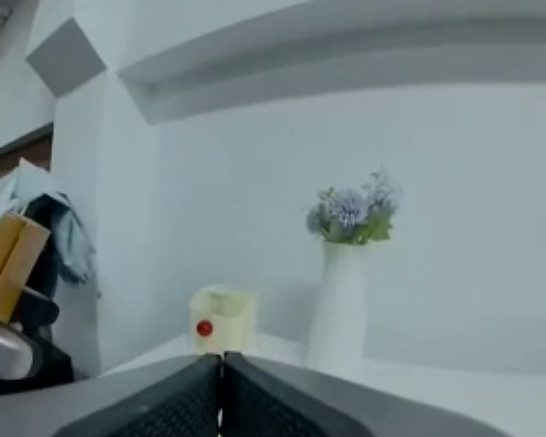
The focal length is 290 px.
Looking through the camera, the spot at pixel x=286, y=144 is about 75 cm away.
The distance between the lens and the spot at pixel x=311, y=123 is 72 cm.
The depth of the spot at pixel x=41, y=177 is 51 cm.
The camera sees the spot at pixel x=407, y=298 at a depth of 63 cm.
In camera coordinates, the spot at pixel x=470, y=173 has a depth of 58 cm.
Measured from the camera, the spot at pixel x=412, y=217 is 63 cm away.
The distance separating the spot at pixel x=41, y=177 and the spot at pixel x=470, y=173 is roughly 93 cm.
